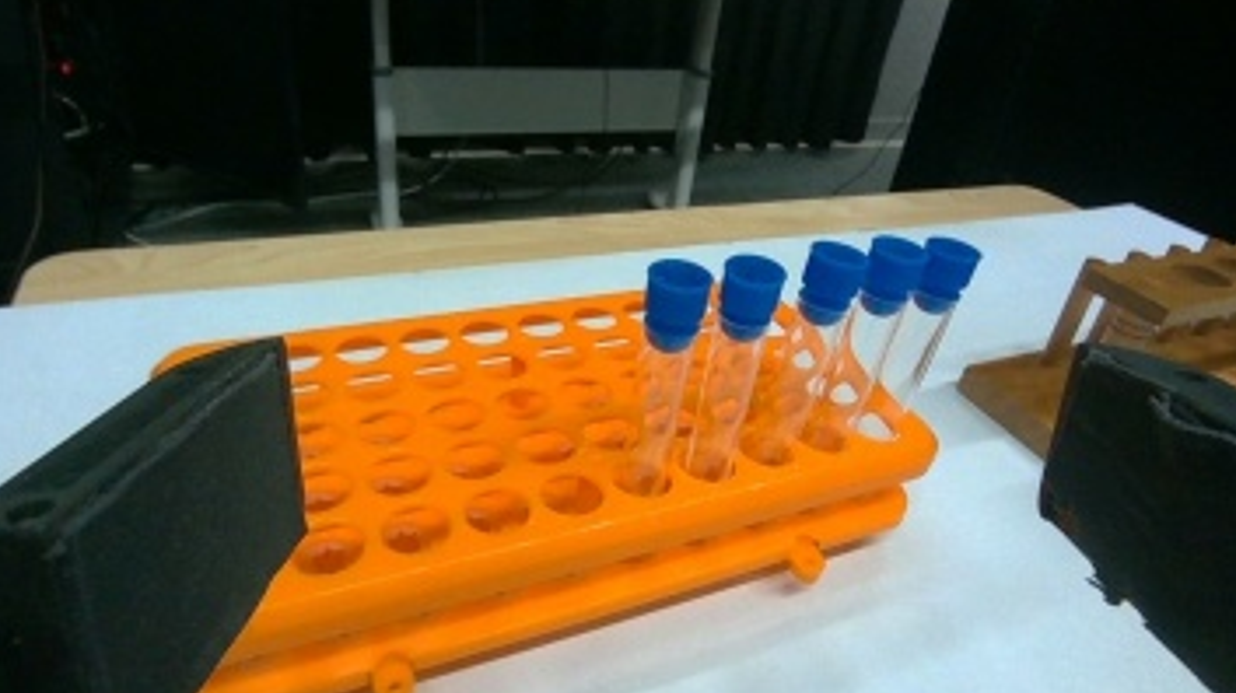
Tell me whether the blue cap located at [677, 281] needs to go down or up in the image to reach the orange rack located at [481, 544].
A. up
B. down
B
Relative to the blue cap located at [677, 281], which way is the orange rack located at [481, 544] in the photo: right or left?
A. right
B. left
B
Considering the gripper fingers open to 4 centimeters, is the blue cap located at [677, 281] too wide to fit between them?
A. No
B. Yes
A
